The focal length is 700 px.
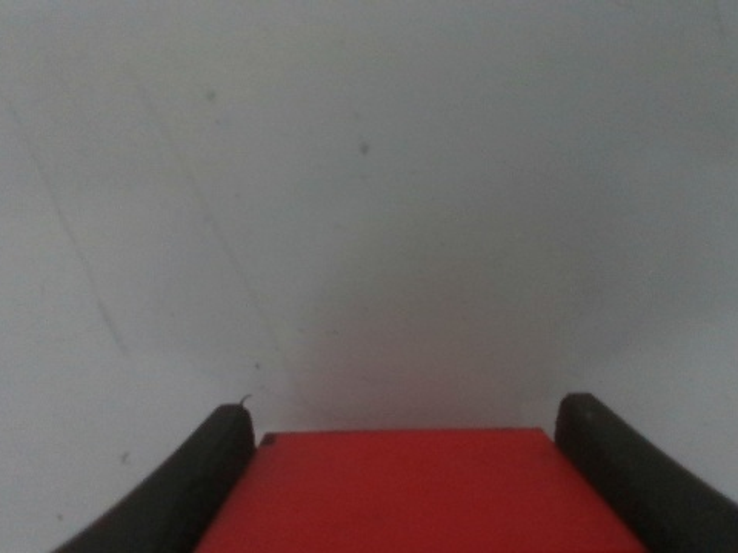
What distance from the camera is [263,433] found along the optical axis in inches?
5.54

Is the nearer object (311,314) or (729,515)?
(729,515)

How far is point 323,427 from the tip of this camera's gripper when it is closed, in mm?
27

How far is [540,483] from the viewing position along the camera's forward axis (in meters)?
0.104

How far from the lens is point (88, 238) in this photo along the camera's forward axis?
0.449 feet

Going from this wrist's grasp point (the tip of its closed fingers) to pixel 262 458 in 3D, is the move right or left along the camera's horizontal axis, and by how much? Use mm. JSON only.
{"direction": "left", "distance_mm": 24}

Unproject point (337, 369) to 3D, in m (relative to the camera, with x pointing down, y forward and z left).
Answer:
(0.019, 0.142, 0.006)

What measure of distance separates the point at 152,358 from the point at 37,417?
25 mm

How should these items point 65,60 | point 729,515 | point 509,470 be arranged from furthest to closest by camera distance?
point 65,60, point 509,470, point 729,515

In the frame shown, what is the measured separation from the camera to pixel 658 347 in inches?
5.73

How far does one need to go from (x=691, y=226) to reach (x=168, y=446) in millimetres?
116

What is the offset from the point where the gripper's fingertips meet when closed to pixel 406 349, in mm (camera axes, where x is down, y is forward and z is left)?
(-16, 24, -1)

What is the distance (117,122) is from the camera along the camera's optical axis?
13.7 cm

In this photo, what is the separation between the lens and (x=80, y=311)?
137 millimetres

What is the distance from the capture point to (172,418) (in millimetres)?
139

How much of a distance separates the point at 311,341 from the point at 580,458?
0.058 m

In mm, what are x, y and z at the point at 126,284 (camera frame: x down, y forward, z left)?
(2, 138, 47)

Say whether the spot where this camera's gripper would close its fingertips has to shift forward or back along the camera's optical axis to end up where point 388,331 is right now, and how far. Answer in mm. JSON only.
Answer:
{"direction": "forward", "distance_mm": 23}

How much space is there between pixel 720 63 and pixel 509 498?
10.5cm

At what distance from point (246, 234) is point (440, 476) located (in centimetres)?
6.2

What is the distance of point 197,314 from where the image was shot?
0.456 feet

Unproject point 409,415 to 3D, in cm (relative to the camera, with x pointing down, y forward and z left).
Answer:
(2.9, 14.3, -0.8)

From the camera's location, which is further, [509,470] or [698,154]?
[698,154]

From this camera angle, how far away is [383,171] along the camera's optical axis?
0.142 m

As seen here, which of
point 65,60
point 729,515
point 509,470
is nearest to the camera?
point 729,515
